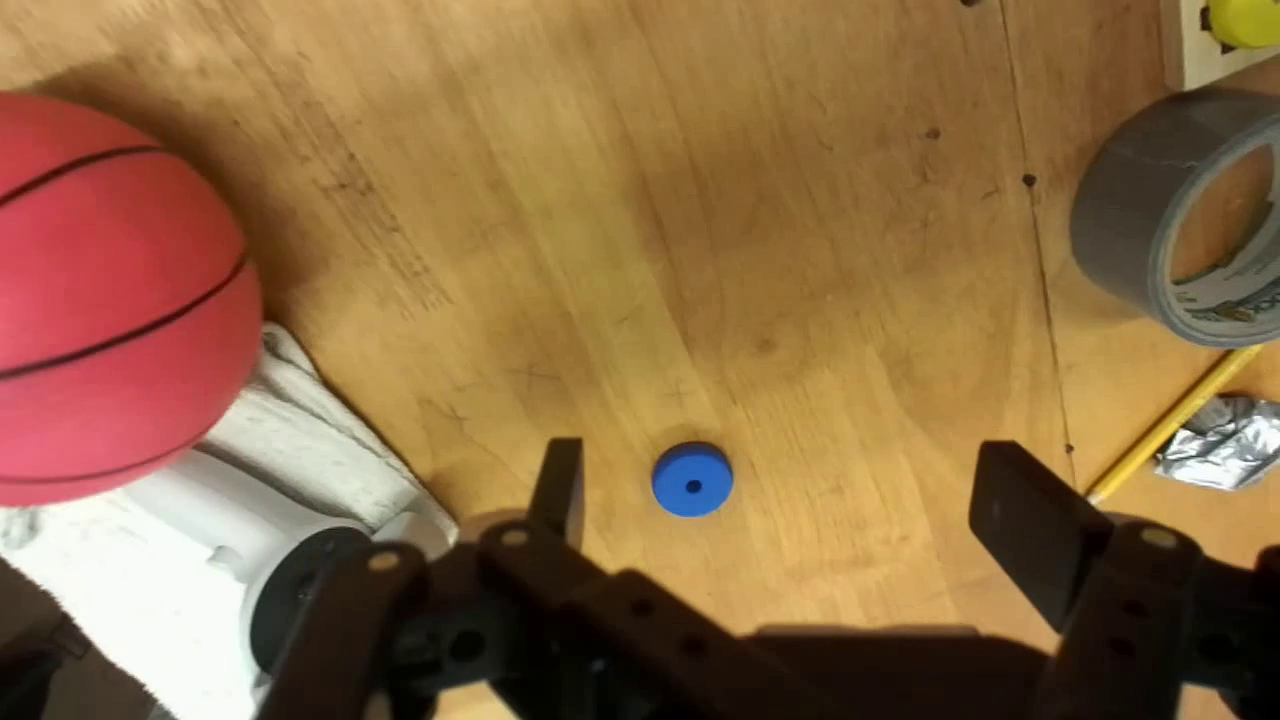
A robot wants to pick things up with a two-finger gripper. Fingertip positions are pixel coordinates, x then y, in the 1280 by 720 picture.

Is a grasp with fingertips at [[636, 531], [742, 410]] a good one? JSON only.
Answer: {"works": true}

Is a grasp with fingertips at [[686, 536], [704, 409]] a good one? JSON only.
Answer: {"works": true}

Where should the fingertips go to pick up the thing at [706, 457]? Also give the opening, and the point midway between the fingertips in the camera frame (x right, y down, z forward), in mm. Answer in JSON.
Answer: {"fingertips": [[631, 490], [751, 461]], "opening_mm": 58, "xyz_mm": [23, 52, 344]}

